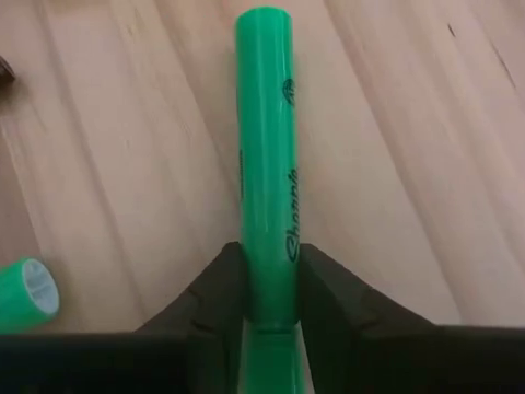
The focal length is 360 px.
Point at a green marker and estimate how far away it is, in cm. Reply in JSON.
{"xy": [265, 164], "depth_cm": 9.4}
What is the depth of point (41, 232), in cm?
9.9
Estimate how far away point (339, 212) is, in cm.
10.8
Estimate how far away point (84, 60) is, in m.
0.106
